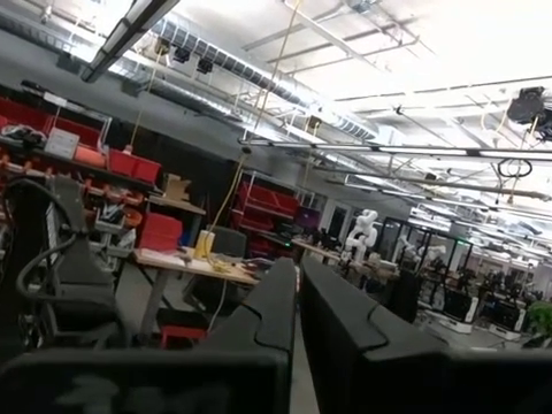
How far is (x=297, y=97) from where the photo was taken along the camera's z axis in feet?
15.603

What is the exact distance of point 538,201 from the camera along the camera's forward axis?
4.969 meters

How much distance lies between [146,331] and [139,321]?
48.5 centimetres

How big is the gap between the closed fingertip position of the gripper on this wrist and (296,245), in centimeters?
451.7

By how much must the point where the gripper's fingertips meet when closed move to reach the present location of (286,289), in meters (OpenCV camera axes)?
(-0.003, -0.001, -0.027)

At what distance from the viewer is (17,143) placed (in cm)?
184.5

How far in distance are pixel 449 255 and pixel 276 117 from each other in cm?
307.7

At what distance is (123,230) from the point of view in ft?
6.972

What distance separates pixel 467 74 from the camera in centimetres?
374.7

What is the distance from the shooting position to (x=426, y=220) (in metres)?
5.293

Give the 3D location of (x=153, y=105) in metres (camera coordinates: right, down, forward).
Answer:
(-1.631, -1.350, 4.865)

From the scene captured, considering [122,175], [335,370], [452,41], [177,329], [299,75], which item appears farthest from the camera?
[299,75]

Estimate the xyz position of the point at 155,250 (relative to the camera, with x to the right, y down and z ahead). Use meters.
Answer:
(-0.803, 0.288, 2.440)

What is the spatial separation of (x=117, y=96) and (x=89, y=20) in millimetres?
986

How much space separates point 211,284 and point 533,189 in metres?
4.408

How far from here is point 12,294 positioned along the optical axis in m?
0.559

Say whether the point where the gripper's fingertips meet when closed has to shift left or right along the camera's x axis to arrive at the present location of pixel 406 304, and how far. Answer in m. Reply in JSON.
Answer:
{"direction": "right", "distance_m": 1.319}

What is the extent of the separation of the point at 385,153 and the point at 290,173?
134.6 centimetres

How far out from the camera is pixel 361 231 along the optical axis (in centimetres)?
389.1

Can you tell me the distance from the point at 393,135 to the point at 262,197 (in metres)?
2.022

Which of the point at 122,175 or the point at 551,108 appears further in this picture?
the point at 551,108

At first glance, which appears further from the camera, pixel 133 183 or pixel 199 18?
pixel 199 18

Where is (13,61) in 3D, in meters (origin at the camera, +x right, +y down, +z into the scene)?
(-3.016, -1.669, 4.096)

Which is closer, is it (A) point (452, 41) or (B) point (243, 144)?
(A) point (452, 41)

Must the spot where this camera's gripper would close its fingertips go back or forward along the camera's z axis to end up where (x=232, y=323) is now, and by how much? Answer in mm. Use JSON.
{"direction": "back", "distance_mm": 44}

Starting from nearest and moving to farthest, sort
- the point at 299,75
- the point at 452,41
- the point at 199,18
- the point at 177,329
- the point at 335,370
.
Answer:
the point at 335,370, the point at 177,329, the point at 452,41, the point at 199,18, the point at 299,75

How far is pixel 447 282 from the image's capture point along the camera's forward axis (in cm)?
512.9
